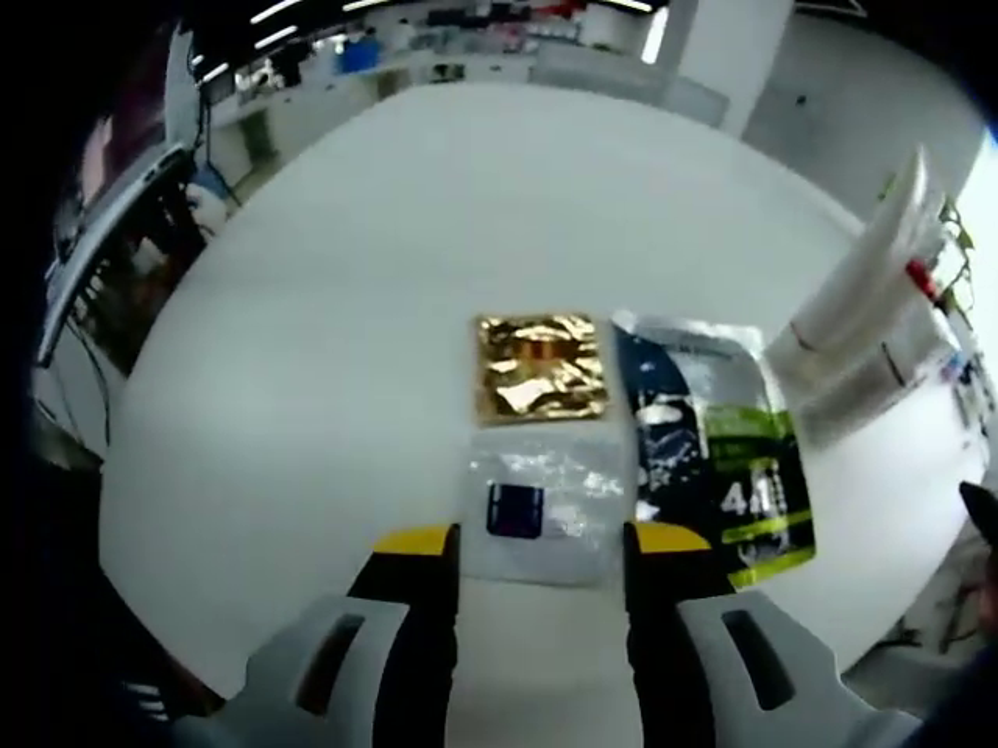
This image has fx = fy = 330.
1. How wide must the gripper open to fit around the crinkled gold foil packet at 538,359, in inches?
Around 2.5 inches across.
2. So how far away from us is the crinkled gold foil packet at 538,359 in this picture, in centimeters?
16.8 centimeters from the camera.
